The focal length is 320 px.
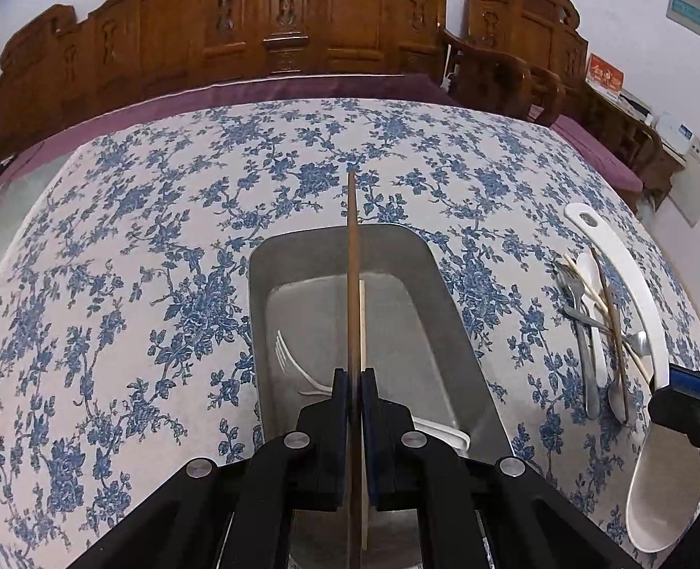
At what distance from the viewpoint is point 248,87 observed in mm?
845

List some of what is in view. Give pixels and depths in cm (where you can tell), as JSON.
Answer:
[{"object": "white plastic fork", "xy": [286, 356], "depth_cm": 21.4}, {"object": "metal tray", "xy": [258, 279]}, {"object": "dark brown chopstick", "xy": [354, 269]}, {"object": "pale chopstick", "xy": [362, 328]}]

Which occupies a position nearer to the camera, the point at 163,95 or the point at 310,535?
the point at 310,535

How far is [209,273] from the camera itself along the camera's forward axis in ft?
0.84

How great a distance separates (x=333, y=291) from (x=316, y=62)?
1.07 meters

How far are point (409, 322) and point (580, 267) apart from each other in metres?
0.22

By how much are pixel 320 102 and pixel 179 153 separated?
10.39 inches

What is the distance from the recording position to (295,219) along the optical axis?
30.1 centimetres

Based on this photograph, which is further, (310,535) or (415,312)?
(415,312)

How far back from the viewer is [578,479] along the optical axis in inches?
6.40

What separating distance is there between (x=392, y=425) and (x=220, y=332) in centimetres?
17.7

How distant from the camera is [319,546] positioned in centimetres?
13.9

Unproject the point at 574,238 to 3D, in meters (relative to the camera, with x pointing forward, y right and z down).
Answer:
(0.334, 0.292, -0.064)

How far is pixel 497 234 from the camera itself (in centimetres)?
31.3

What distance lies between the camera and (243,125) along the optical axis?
1.401ft

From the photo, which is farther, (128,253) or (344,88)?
(344,88)

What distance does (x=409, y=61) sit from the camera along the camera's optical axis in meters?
0.97

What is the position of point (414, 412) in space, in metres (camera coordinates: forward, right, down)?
(0.195, 0.043, 0.085)
